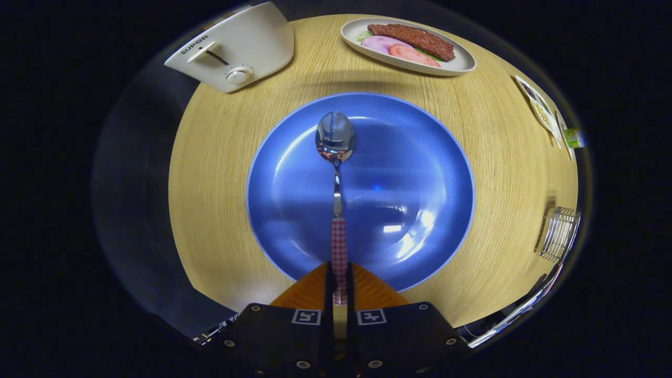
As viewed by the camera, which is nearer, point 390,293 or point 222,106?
point 390,293

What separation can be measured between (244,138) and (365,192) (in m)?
0.165

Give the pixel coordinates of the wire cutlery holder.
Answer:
(559, 232)

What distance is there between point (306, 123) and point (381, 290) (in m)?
0.169

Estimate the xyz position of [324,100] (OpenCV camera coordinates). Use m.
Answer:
(-0.014, -0.097, 0.130)

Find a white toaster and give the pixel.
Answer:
[236, 47]

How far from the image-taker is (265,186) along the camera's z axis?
0.529 feet

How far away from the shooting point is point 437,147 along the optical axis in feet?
0.446

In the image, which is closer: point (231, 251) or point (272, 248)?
point (272, 248)

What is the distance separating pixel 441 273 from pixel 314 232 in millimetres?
163

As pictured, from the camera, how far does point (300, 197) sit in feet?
0.550

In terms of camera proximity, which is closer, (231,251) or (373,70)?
(373,70)

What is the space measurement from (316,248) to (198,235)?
0.722 feet

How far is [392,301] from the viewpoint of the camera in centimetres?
7.7

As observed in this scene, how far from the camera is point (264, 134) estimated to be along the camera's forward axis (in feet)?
0.582

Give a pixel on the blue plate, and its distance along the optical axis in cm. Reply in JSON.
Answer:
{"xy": [420, 173], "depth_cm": 14.8}

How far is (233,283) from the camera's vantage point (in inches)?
8.37

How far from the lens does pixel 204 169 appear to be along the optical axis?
19.4 centimetres

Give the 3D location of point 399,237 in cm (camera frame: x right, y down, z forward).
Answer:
(5.8, 4.6, 15.7)

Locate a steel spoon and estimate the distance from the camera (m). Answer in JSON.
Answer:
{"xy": [336, 157], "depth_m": 0.153}

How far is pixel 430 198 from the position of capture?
149 mm
